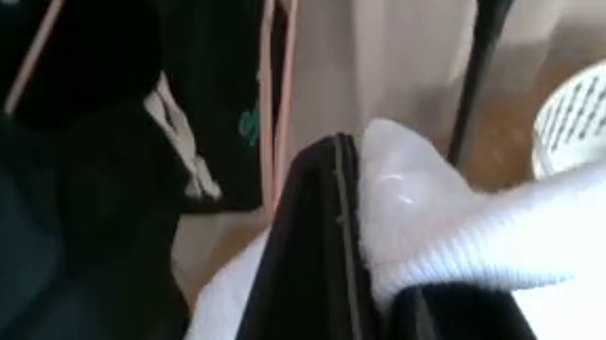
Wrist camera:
Which is closer: point <324, 32>, point <39, 13>?
Answer: point <39, 13>
please estimate depth for point <3, 22>
(Unit: m)
Answer: 0.425
Of point <300, 72> and point <520, 34>, which sits deeper in the scene?
Answer: point <520, 34>
Camera-to-point <383, 41> range? (Unit: m)
Answer: 1.180
Depth of point <374, 85> from the viewer? (Unit: m)
Answer: 1.216
Using depth, how far is point <300, 72> from point <324, 32>? (Unit: m)
Answer: 0.116
